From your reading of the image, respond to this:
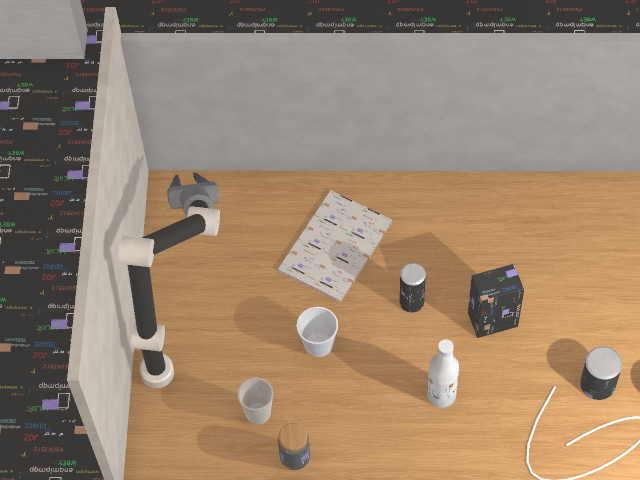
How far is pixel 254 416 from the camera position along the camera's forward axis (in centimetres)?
344.8

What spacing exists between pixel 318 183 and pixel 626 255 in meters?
0.699

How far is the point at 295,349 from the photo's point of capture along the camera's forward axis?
3582 mm

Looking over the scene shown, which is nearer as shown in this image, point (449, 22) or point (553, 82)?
point (553, 82)

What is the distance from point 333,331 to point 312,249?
0.744 feet

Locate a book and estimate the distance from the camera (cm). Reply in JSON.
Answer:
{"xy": [335, 246], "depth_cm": 369.2}

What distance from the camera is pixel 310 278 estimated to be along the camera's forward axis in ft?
11.989

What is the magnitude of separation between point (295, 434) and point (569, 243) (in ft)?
2.551

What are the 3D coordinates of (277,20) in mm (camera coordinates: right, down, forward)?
(-125, -648, 4973)

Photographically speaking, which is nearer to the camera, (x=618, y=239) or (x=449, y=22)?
(x=618, y=239)

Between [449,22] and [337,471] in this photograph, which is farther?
[449,22]

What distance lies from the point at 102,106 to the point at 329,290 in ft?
2.341

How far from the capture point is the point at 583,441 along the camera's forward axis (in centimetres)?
346.1

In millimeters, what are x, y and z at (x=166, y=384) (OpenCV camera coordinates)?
(-323, 304, 3541)

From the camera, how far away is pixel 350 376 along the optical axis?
3547 mm

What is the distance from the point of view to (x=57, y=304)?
4.526 m

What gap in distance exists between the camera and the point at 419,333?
11.787ft

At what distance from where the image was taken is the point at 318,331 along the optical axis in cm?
359.4
